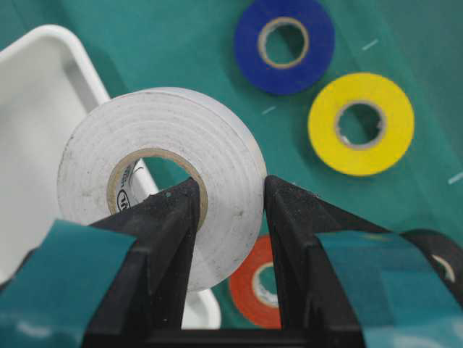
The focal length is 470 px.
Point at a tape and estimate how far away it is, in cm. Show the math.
Location: (278, 79)
Opposite edges: (234, 47), (333, 47)
Span in pixels = 333 − 234 = 99 px
Actual span ≈ 7.3 cm
Depth = focal length × actual span ÷ span in pixels = 470 × 7.3 ÷ 99 = 34.7 cm
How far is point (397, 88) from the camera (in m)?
0.334
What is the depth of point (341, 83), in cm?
34.0
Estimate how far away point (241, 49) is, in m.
0.350
